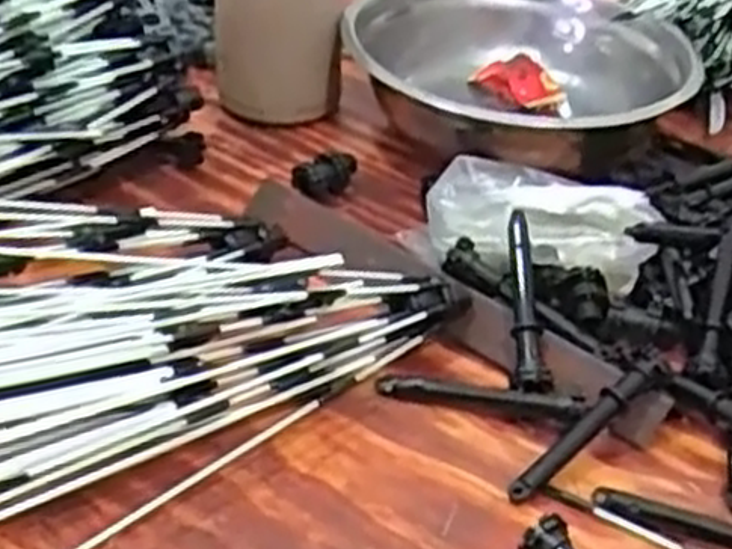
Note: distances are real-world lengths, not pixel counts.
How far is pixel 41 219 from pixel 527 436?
0.831 feet

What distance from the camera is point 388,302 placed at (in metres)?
0.521

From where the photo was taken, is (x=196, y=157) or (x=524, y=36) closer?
(x=196, y=157)

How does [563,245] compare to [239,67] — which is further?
[239,67]

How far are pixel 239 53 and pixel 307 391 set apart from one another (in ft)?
0.984

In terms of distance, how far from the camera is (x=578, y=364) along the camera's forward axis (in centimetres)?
51.8

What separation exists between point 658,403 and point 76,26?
360mm

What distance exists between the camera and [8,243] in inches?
20.86

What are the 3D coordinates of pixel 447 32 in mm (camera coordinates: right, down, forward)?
(59, -173, 800)

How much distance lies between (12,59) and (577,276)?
304 millimetres

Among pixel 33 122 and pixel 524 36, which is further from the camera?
pixel 524 36

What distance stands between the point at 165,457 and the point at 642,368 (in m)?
0.215

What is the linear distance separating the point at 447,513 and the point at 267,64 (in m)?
0.374

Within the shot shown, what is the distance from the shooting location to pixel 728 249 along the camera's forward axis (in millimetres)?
572

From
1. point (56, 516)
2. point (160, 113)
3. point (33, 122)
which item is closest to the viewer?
point (56, 516)

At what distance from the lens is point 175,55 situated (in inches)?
24.26

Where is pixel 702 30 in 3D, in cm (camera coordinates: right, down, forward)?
(24.3, -17.6, 79.9)

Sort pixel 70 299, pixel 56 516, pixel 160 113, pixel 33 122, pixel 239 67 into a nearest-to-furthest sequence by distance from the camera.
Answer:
pixel 56 516
pixel 70 299
pixel 33 122
pixel 160 113
pixel 239 67

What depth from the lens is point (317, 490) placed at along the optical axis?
1.525 ft

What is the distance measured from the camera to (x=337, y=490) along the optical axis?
46.6cm

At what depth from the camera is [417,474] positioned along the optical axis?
1.554 ft

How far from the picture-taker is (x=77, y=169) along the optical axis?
0.641m

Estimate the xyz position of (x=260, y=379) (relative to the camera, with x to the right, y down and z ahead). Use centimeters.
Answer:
(-4.6, 4.6, 48.7)
